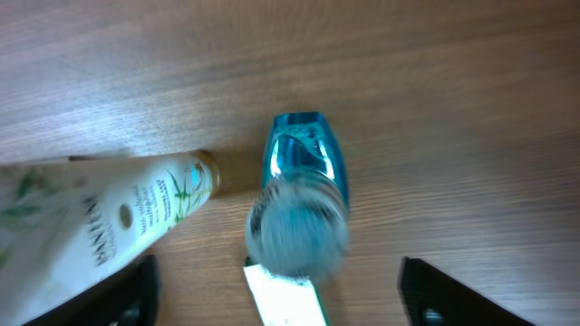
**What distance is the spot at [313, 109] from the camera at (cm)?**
25.4

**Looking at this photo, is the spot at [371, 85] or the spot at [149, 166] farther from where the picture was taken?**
spot at [371, 85]

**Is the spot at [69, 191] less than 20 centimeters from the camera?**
yes

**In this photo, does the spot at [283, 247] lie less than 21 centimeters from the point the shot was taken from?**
yes

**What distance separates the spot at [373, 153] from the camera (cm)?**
25.4

